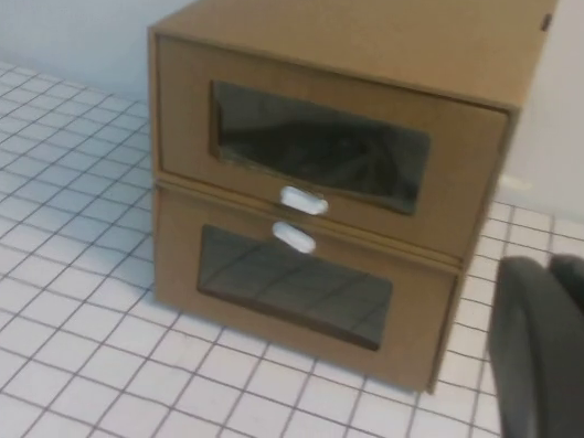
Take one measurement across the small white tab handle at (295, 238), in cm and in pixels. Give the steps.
Real span ~ 4.0 cm
Edges: (273, 225), (314, 249)
Apparent span = sqrt((314 - 273)**2 + (249 - 225)**2) = 48 px
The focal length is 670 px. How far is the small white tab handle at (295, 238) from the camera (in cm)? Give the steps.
Depth = focal length * real span / apparent span = 670 * 4.0 / 48 = 55.8 cm
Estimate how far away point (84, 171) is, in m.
0.870
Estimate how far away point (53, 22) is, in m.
1.041
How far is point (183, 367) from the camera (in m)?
0.599
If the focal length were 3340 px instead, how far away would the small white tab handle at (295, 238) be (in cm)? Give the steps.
Depth = focal length * real span / apparent span = 3340 * 4.0 / 48 = 278.3 cm
